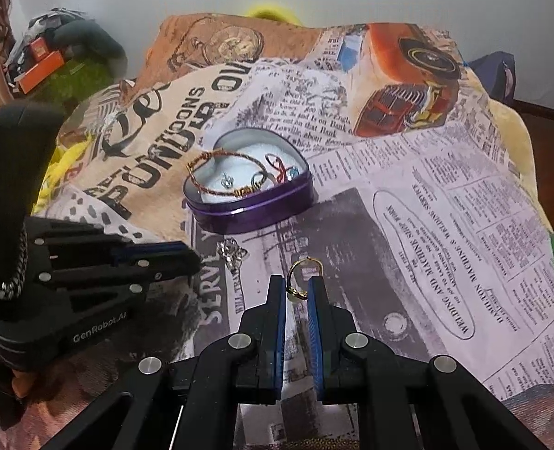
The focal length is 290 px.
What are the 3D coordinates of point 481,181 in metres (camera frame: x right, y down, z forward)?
(0.183, -0.038, 0.207)

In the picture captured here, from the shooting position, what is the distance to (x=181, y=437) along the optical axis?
0.150 feet

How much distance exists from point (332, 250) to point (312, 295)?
84mm

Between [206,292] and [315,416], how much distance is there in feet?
0.350

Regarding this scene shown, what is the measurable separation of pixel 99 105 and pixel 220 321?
1103 millimetres

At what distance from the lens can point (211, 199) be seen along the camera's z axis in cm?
21.8

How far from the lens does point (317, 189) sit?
240mm

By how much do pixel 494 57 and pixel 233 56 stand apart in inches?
46.56

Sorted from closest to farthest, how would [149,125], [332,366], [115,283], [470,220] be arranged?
[332,366] < [115,283] < [470,220] < [149,125]

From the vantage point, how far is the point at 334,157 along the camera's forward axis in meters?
0.256

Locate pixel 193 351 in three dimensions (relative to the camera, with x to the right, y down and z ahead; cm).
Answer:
(-5.0, 7.5, 15.4)

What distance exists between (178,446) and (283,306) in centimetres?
6.5

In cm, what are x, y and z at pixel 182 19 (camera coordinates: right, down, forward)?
(-24.1, -50.0, 54.4)

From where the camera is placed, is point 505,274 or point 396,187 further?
point 396,187

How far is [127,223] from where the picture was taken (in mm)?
228

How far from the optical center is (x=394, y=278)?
166 mm

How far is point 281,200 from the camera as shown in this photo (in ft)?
0.696

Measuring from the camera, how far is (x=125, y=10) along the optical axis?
1.086 meters

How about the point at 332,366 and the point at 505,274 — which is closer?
the point at 332,366

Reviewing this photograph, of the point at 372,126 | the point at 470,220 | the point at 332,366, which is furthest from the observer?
the point at 372,126

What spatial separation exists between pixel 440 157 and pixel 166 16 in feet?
5.086

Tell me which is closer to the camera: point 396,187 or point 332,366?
point 332,366

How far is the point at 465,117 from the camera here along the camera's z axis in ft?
0.931
